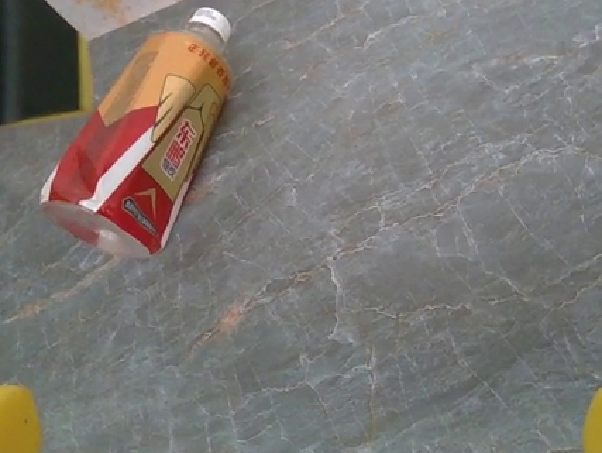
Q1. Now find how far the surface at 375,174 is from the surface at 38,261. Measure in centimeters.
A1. About 25.5 cm apart.

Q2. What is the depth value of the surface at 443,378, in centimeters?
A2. Maybe 23.2 cm.

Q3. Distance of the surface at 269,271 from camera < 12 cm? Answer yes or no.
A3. No

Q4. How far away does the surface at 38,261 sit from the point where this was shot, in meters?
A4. 0.400 m, roughly.

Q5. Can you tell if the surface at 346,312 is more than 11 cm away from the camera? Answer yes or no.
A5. Yes

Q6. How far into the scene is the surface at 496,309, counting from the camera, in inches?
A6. It's 9.3 in away.

